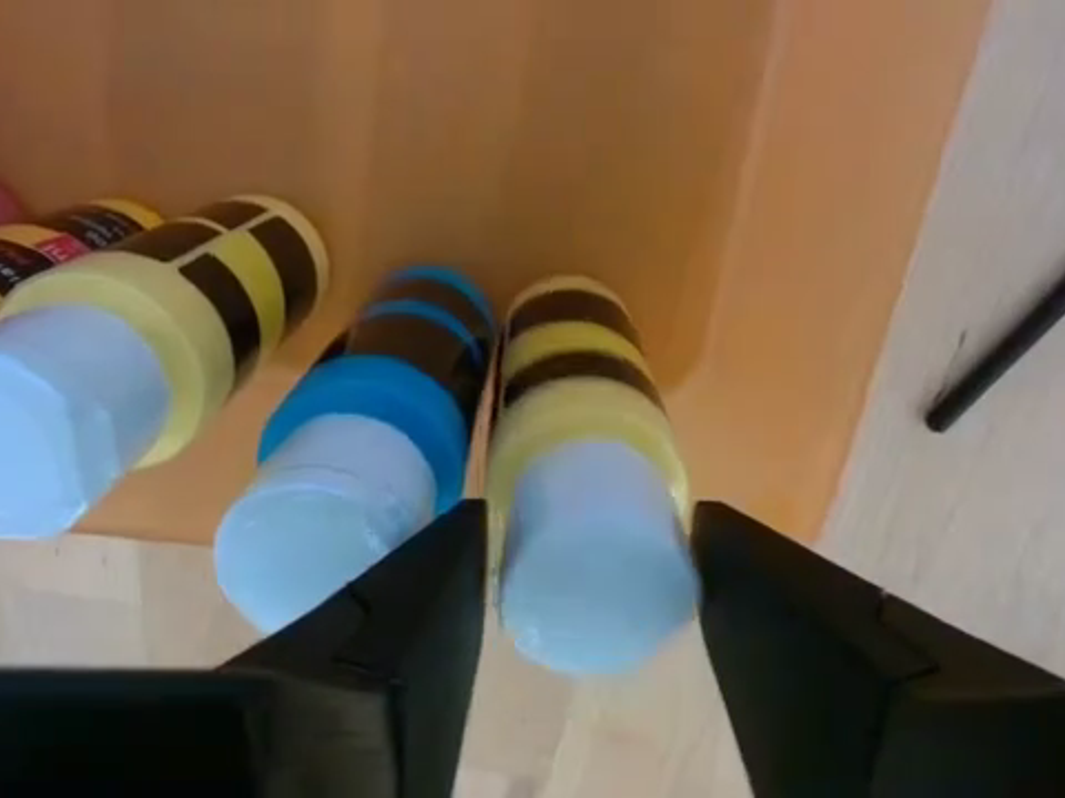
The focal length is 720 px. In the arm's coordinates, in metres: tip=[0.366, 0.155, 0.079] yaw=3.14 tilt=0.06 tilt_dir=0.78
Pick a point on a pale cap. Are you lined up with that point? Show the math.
Pale cap: pixel (582, 513)
Going straight down, the gripper lands at: (587, 531)
Error right in the picture ~ -0.001 m
Error up in the picture ~ 0.012 m
Picture right, in the arm's axes = (cos(yaw), sin(yaw)) = (cos(3.14), sin(3.14)) = (-1.000, 0.002)
Picture up, in the arm's axes = (-sin(yaw), cos(yaw)) = (-0.002, -1.000)
Move = error right * picture right + error up * picture up = -0.001 * (-1.000, 0.002) + 0.012 * (-0.002, -1.000) = (0.001, -0.012) m
New position = tip + move = (0.366, 0.155) + (0.001, -0.012) = (0.367, 0.143) m
Distance to move = sqrt(0.001**2 + (-0.012)**2) = 0.012 m
Lined up (within 0.02 m)? 0.012 < 0.02, so yes
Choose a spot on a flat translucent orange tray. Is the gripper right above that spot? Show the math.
Flat translucent orange tray: pixel (471, 134)
Going straight down, the gripper lands at: (587, 531)
Error right in the picture ~ -0.025 m
Error up in the picture ~ 0.055 m
Picture right, in the arm's axes = (cos(yaw), sin(yaw)) = (cos(3.14), sin(3.14)) = (-1.000, 0.002)
Picture up, in the arm's axes = (-sin(yaw), cos(yaw)) = (-0.002, -1.000)
Move = error right * picture right + error up * picture up = -0.025 * (-1.000, 0.002) + 0.055 * (-0.002, -1.000) = (0.025, -0.055) m
New position = tip + move = (0.366, 0.155) + (0.025, -0.055) = (0.391, 0.100) m
Distance to move = sqrt(0.025**2 + (-0.055)**2) = 0.060 m
Lined up (within 0.02 m)? 0.060 >= 0.02, so no
